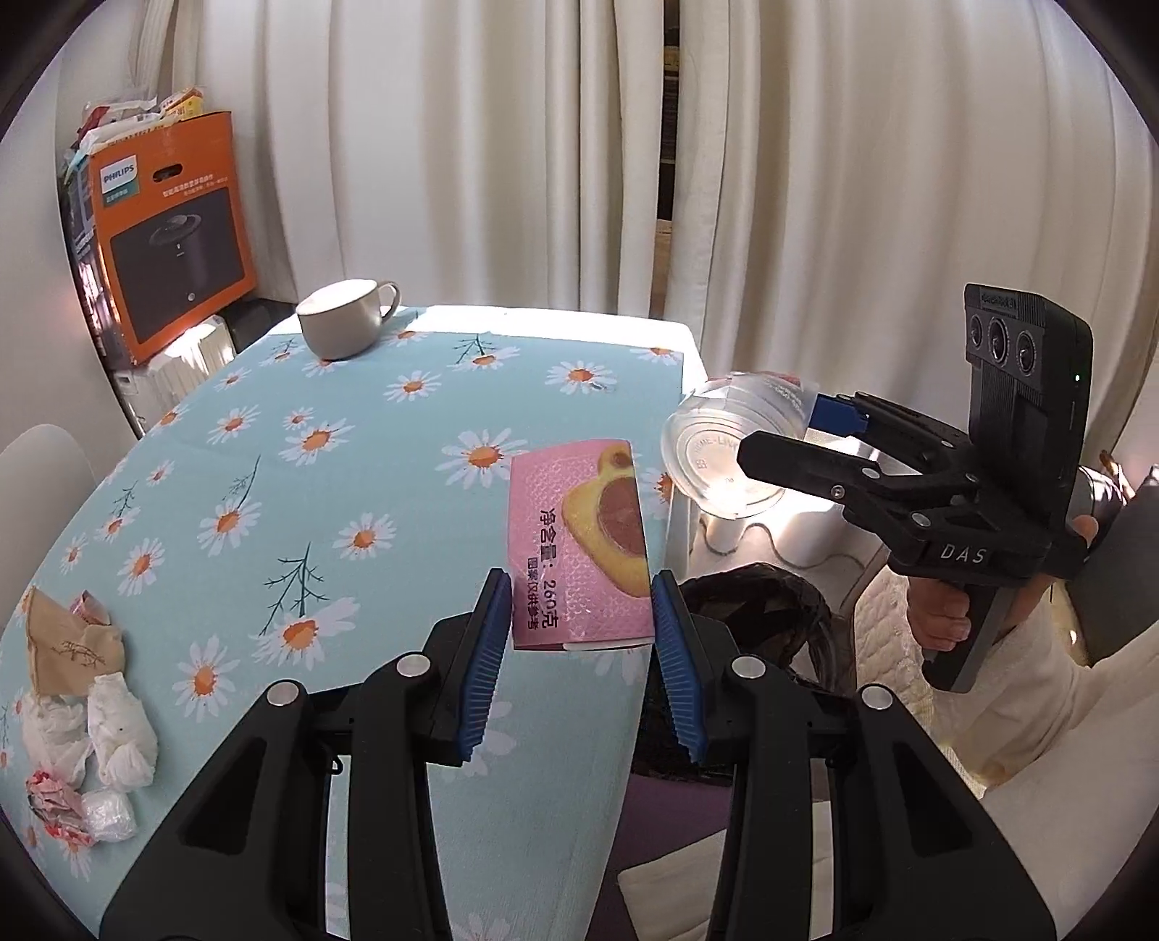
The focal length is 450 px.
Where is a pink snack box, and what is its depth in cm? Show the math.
Location: (577, 560)
Opposite edges: (508, 549), (643, 540)
Size in pixels = sqrt((643 - 508)^2 + (549 - 540)^2) = 135 px
Real size ≈ 4.0 cm
Depth = focal length * real size / size in pixels = 450 * 4.0 / 135 = 13.3 cm
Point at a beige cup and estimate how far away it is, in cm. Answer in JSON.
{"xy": [340, 318], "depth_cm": 41.0}
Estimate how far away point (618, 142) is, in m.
0.627
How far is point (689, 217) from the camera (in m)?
0.683
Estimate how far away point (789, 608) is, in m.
0.517
